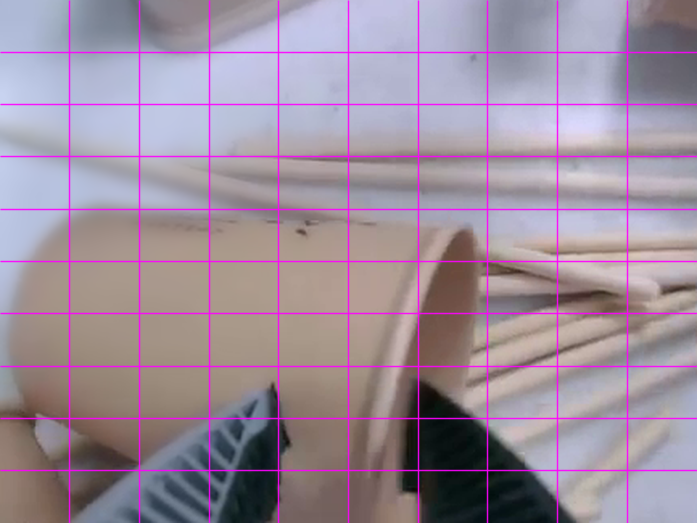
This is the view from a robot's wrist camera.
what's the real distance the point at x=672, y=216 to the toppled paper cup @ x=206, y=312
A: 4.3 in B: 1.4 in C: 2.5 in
A
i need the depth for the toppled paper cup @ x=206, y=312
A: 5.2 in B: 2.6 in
A
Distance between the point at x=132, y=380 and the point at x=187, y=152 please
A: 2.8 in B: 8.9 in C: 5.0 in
A
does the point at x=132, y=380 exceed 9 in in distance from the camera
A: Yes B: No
B
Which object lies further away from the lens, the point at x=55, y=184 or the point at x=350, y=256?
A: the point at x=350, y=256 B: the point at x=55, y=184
B
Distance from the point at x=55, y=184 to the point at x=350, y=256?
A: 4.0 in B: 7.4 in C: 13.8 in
A
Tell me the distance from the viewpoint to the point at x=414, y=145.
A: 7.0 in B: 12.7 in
A
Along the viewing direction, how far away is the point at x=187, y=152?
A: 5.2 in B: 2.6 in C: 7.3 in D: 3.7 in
C
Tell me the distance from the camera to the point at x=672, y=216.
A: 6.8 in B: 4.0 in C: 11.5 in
A
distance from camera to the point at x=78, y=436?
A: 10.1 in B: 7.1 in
B
